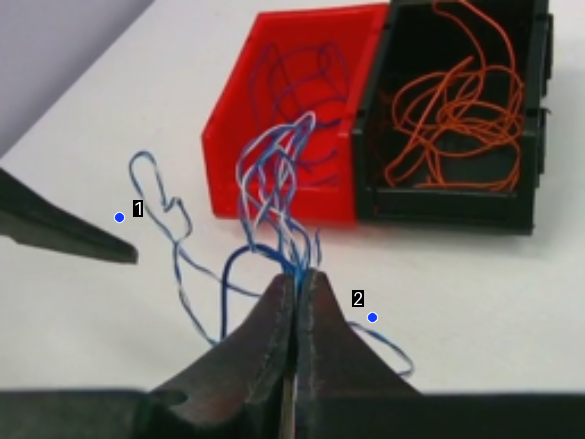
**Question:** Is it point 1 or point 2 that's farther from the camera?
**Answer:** point 1

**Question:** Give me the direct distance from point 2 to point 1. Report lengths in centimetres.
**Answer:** approx. 26.8 cm

